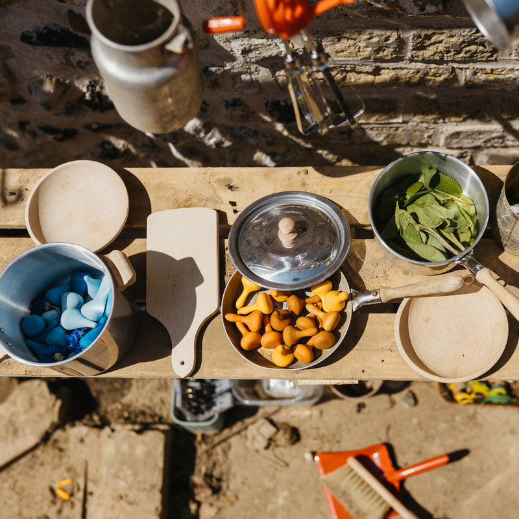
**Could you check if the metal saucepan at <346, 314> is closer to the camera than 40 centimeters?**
no

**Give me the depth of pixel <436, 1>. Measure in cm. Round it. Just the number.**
63

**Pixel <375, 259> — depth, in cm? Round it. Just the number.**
65

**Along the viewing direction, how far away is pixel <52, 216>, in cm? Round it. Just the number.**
67

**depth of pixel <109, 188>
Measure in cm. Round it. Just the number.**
68

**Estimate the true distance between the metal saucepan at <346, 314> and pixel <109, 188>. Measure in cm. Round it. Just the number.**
28

